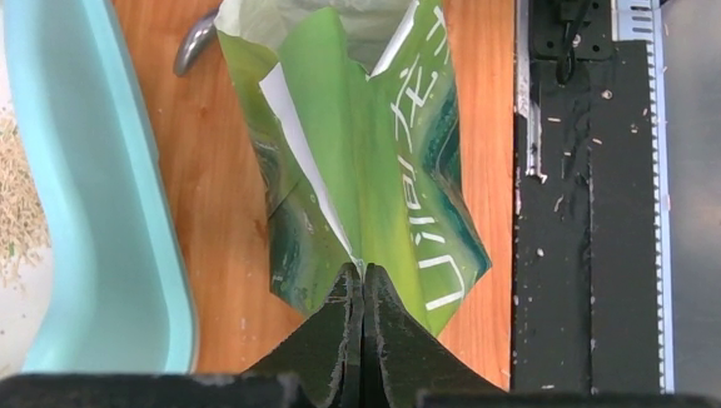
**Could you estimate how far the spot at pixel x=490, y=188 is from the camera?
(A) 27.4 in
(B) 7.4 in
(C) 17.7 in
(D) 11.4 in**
(C)

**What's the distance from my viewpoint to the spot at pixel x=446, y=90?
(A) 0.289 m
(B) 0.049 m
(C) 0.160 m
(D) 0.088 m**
(A)

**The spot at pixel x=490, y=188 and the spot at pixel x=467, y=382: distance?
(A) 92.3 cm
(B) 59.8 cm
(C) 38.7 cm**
(C)

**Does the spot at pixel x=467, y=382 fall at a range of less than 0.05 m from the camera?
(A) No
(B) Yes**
(A)

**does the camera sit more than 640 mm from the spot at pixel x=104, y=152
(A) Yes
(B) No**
(B)

